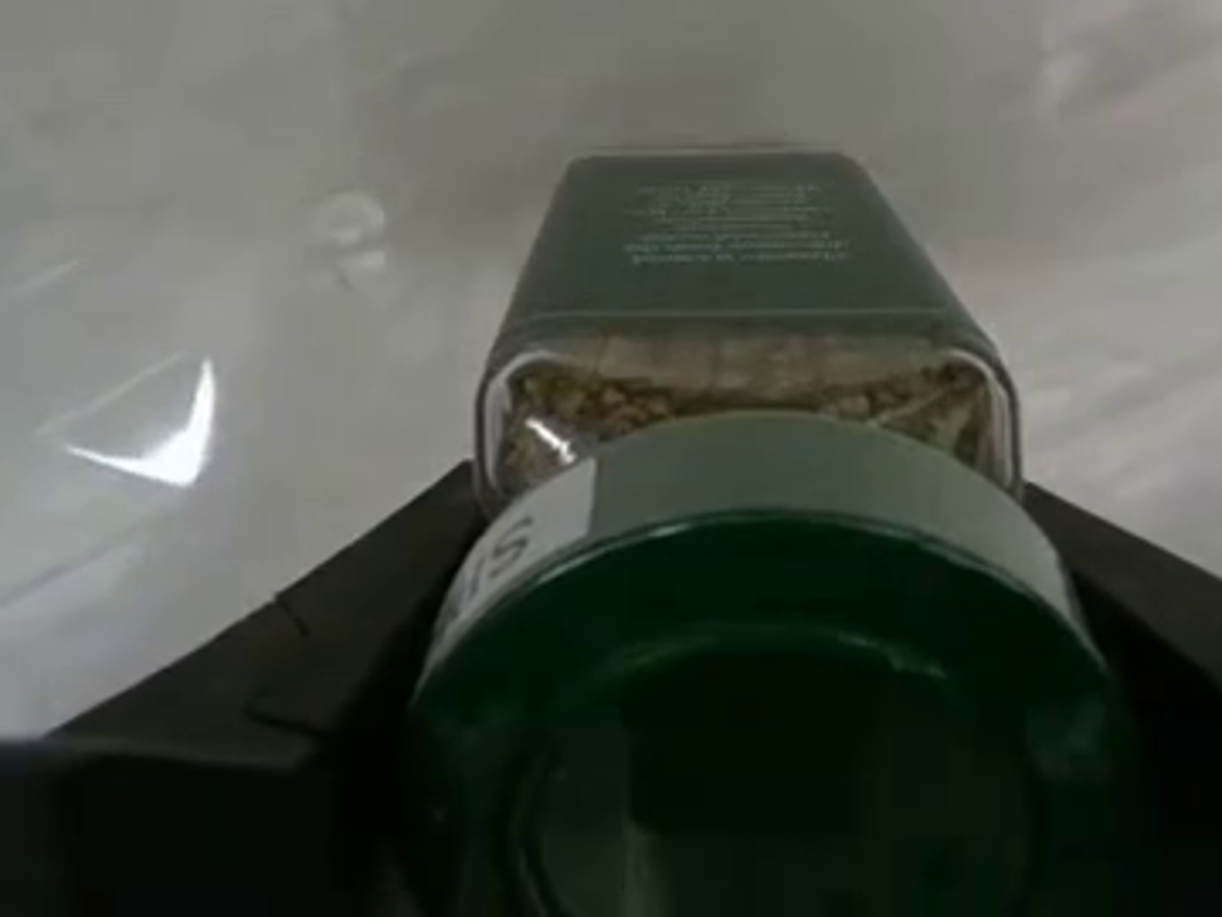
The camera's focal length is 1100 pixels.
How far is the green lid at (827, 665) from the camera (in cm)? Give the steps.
True size ≈ 3.9 cm
Edges: (429, 665), (1101, 665)
Size in pixels = 1101 − 429 = 672 px
Depth = focal length × true size / size in pixels = 1100 × 3.9 / 672 = 6.4 cm
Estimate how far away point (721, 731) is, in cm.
6.4
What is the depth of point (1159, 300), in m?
0.169
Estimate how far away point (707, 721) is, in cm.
6.4
